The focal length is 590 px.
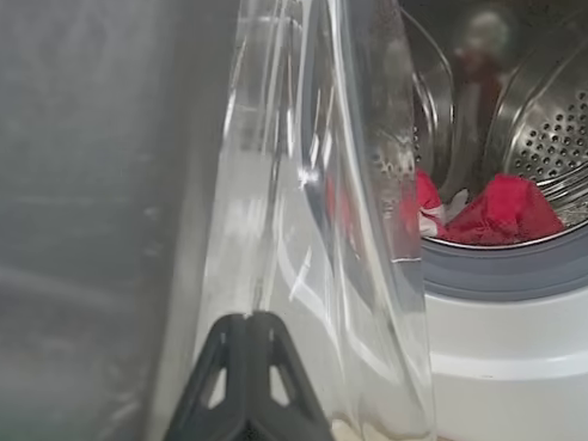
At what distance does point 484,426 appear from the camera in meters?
0.601

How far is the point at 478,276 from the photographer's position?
0.549m

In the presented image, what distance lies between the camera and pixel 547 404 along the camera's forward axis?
573 millimetres

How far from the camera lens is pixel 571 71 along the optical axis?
30.77 inches

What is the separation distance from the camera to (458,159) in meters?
0.872

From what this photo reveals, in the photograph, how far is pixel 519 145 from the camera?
833 millimetres
